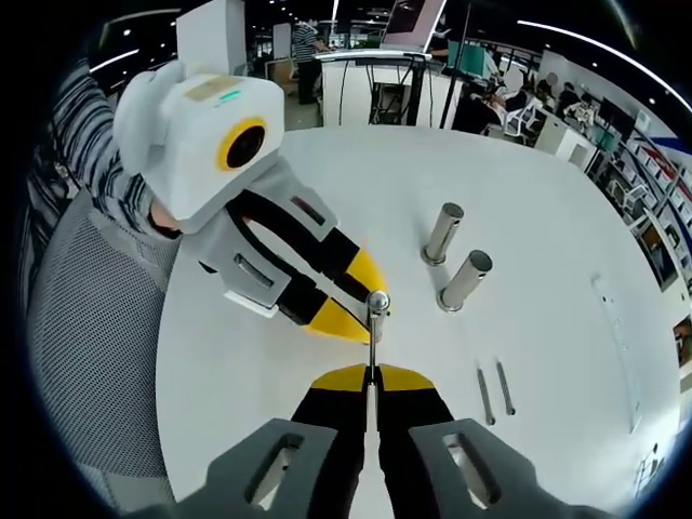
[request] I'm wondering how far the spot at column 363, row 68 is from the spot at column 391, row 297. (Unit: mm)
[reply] 1927 millimetres
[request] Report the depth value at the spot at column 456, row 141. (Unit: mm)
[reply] 414 millimetres
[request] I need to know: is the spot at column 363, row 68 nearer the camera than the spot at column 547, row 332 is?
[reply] No
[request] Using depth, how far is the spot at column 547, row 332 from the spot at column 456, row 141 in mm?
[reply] 415 millimetres
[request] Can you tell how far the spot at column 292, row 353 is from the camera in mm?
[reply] 165 millimetres
